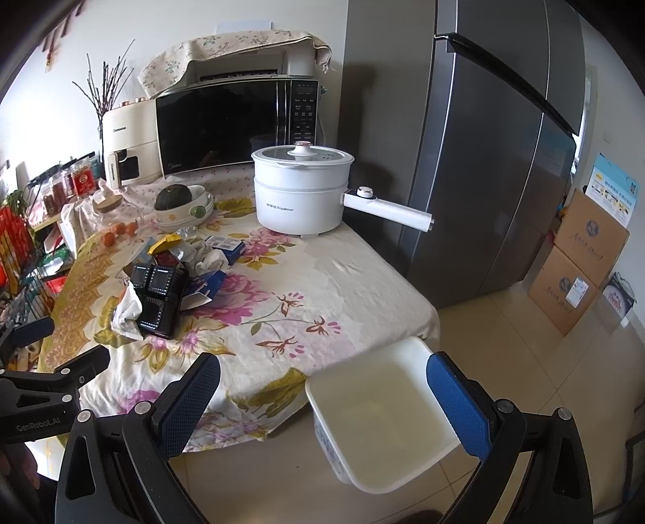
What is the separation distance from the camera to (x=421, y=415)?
421mm

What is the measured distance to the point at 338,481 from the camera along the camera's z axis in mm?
419

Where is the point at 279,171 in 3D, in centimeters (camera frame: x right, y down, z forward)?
(-8.9, -22.1, 44.8)

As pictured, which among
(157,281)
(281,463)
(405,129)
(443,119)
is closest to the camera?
(157,281)

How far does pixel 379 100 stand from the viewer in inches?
21.80

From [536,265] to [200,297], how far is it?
4.886 feet

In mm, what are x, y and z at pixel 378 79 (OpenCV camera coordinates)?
(156, -589, 524)

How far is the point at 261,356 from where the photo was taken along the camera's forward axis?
31.5 cm

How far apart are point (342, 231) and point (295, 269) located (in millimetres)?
188

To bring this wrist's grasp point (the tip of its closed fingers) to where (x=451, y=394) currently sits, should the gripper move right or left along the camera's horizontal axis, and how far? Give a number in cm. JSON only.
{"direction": "right", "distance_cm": 5.0}

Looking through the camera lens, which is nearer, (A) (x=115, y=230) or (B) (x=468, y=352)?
(A) (x=115, y=230)

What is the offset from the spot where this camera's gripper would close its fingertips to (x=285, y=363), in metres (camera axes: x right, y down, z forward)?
(-0.052, 0.068, 0.179)

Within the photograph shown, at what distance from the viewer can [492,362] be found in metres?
0.66

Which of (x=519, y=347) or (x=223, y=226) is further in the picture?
(x=519, y=347)

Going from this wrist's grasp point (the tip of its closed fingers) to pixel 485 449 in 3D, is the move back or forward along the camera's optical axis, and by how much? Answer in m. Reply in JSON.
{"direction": "back", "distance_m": 0.076}

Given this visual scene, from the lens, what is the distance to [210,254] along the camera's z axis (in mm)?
417

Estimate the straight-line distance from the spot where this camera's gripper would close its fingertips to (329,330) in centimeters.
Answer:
23.3

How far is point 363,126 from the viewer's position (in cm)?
67.9

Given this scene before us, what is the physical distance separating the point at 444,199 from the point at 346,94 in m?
0.59

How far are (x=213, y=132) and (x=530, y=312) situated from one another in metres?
1.39

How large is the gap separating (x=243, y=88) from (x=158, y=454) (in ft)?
2.33

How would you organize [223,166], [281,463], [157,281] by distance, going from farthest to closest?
[223,166]
[281,463]
[157,281]

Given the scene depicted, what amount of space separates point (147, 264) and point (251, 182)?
1.521ft

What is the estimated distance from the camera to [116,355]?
0.28 metres

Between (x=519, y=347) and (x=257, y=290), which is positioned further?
(x=519, y=347)

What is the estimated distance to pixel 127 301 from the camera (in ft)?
0.95

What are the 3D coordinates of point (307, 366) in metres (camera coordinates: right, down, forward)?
(-0.021, 0.108, 0.310)
